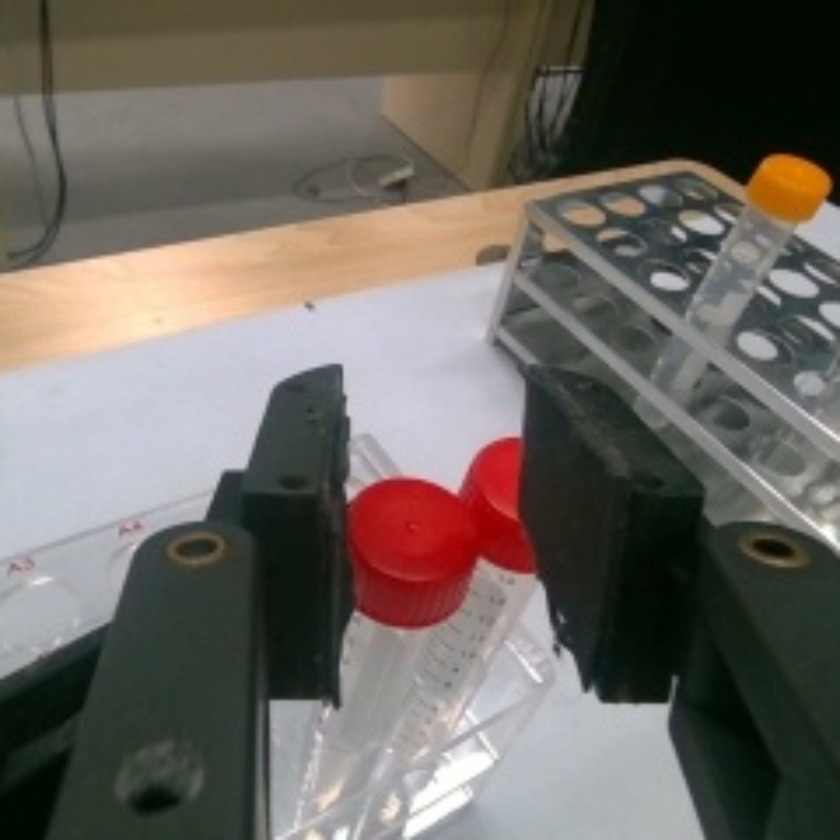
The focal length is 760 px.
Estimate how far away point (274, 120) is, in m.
2.20
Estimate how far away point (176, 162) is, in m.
1.94
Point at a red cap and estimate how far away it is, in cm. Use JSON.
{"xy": [411, 533], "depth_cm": 9.8}
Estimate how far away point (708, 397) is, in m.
0.27
